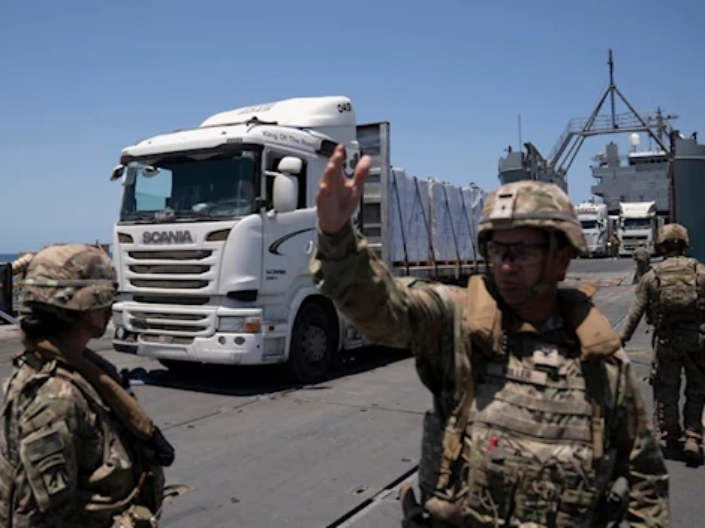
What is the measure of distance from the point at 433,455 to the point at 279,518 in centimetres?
248

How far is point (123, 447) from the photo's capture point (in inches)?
81.1

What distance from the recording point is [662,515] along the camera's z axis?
1.94 meters

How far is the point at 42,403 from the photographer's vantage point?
1927 millimetres

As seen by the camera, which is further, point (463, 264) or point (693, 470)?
point (463, 264)

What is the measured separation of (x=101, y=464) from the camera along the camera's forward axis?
200 cm

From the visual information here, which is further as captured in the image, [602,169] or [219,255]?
[602,169]

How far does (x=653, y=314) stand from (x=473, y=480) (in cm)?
406

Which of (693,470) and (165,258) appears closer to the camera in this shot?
(693,470)

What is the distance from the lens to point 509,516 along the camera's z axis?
70.1 inches

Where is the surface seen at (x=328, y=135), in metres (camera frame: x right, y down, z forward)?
(-0.33, -1.78, 8.90)

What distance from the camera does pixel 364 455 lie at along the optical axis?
5.27m

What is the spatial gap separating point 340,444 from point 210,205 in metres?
3.35

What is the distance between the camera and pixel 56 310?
6.90ft

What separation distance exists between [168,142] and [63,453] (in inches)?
252

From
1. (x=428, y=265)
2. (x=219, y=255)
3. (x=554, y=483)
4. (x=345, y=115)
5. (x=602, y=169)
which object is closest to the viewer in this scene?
(x=554, y=483)

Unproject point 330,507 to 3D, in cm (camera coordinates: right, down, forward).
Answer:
(-15, 159, 420)

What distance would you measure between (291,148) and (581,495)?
6.58 m

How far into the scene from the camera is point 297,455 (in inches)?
208

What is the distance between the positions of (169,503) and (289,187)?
3.93m

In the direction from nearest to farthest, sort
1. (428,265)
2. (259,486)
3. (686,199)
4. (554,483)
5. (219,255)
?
(554,483) → (259,486) → (219,255) → (428,265) → (686,199)

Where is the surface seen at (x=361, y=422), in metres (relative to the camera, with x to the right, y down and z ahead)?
(0.09, 1.54, 6.26)

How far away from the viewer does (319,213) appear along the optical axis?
5.56 ft
